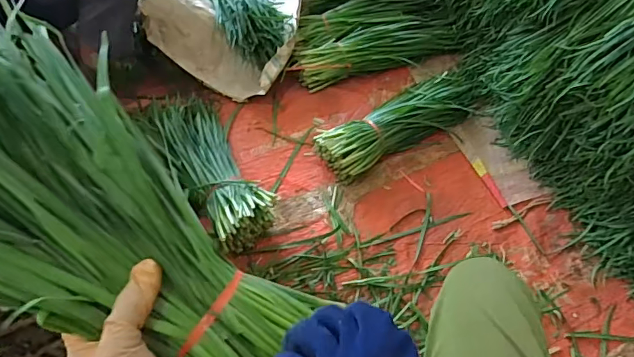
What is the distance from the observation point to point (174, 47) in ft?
3.733

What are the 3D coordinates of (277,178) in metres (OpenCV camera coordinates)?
(-0.086, -0.001, 1.067)

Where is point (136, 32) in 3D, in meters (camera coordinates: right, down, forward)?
(-0.421, -0.344, 1.126)

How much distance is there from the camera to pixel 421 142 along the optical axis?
1.078m

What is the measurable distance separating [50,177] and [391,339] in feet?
0.838

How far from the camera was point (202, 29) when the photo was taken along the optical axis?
1155 mm

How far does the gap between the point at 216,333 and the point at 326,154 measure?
71.8 cm

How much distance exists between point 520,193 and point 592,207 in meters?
0.148

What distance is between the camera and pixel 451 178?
1.043 meters

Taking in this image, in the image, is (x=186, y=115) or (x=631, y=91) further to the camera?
(x=186, y=115)

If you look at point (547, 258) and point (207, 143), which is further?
point (207, 143)

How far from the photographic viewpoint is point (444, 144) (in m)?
1.077

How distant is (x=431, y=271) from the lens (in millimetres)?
911

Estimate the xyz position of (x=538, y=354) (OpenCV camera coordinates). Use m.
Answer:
(0.238, 0.188, 0.488)

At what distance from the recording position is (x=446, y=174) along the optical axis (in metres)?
1.046

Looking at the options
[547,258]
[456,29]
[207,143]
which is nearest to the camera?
[547,258]

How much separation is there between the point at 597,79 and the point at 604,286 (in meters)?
0.400

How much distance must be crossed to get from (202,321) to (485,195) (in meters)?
0.810

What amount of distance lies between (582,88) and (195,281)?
842mm

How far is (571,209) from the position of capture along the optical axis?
0.957 meters

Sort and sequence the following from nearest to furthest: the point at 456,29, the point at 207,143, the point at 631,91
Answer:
the point at 631,91, the point at 207,143, the point at 456,29

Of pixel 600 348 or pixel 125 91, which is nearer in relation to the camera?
pixel 600 348

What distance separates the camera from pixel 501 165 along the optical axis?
103.1 cm
